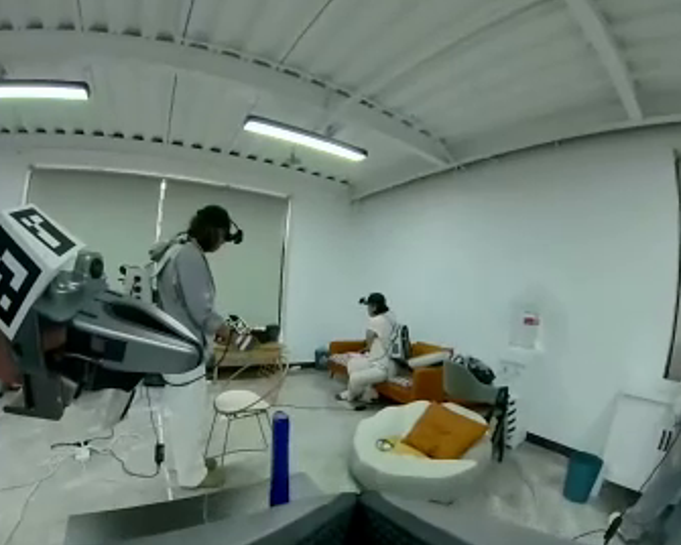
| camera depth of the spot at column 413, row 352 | 11 ft. |
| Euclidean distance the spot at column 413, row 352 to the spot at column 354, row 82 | 9 ft. |
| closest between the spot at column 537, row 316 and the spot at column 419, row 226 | The spot at column 537, row 316. |
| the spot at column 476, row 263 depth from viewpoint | 10 ft. |
